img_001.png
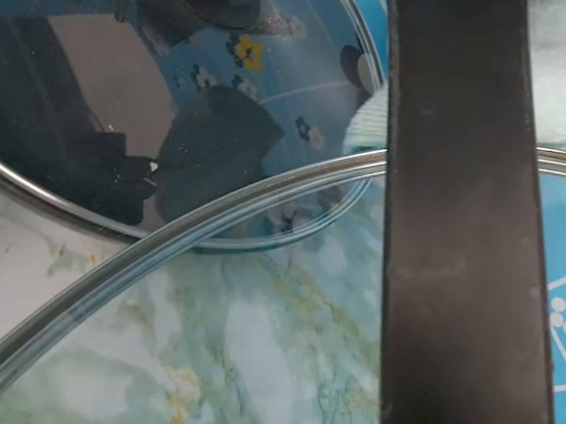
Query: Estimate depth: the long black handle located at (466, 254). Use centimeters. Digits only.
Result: 8.8
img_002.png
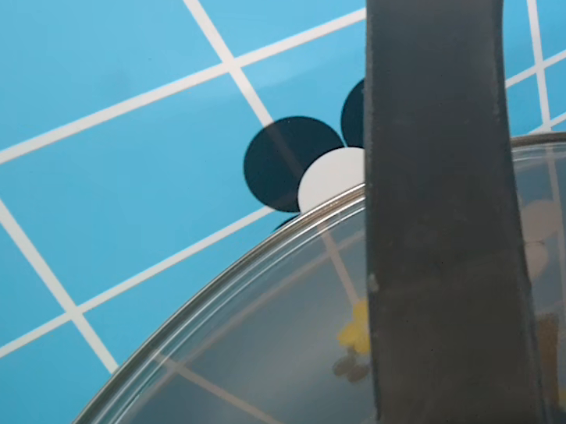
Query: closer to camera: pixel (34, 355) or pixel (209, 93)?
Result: pixel (209, 93)
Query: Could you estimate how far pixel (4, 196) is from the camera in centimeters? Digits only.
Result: 30.1
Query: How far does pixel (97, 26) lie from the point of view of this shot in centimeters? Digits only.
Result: 26.7
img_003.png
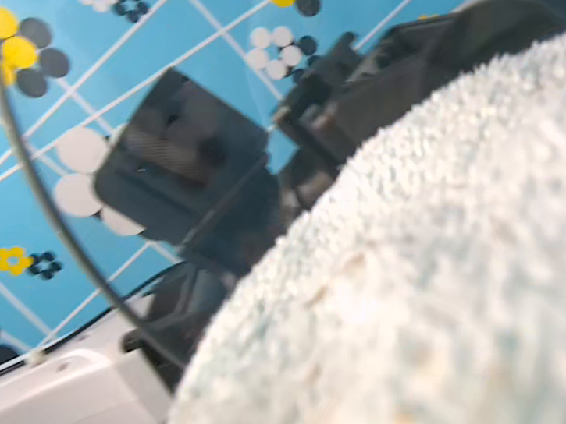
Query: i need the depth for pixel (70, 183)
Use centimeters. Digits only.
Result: 67.9
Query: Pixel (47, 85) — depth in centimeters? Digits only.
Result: 64.7
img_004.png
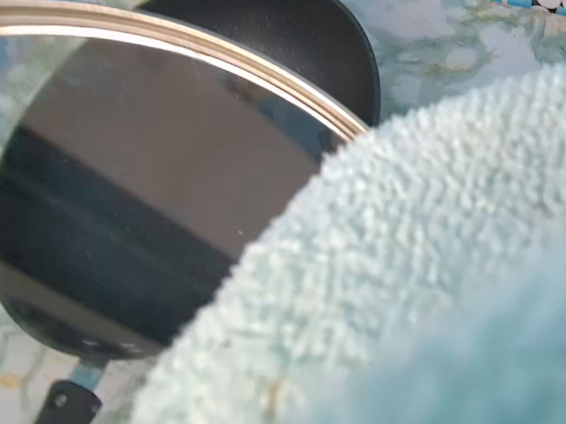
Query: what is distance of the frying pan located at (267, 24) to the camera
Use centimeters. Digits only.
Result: 50.4
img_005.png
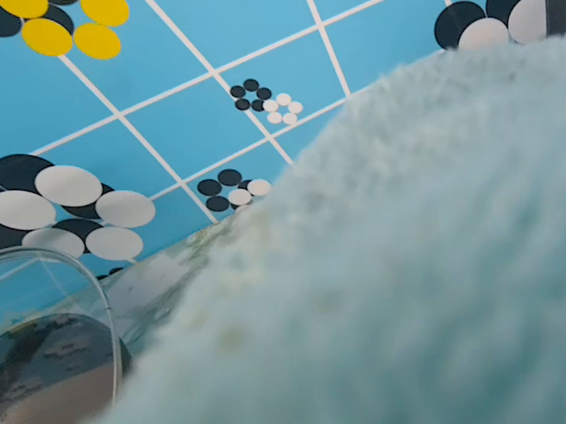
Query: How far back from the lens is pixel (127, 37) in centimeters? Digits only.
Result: 51.1
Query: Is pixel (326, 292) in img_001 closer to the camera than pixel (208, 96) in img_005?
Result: yes
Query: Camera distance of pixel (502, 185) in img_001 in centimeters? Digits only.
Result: 8.9
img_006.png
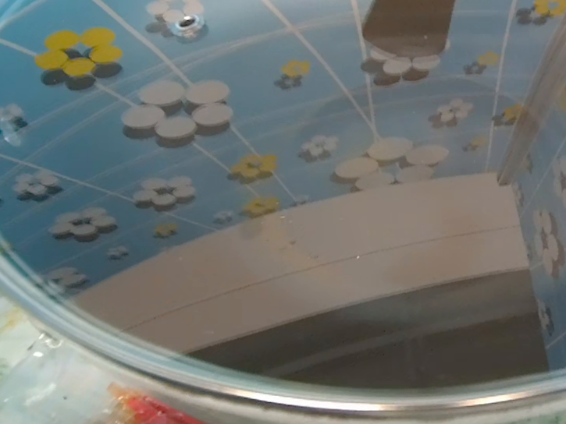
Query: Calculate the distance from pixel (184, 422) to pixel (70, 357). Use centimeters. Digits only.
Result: 5.4
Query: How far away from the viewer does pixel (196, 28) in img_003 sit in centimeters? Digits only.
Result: 62.8
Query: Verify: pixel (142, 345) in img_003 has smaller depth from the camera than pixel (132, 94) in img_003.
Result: yes
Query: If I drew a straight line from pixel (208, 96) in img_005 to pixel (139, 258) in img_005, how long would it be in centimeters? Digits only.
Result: 25.1
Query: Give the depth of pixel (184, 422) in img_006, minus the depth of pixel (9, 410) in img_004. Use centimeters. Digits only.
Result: -29.8
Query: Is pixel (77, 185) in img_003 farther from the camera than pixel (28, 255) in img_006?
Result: yes
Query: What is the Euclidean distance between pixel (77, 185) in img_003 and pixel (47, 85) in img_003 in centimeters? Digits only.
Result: 10.4
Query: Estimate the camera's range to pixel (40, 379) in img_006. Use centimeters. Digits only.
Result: 22.6
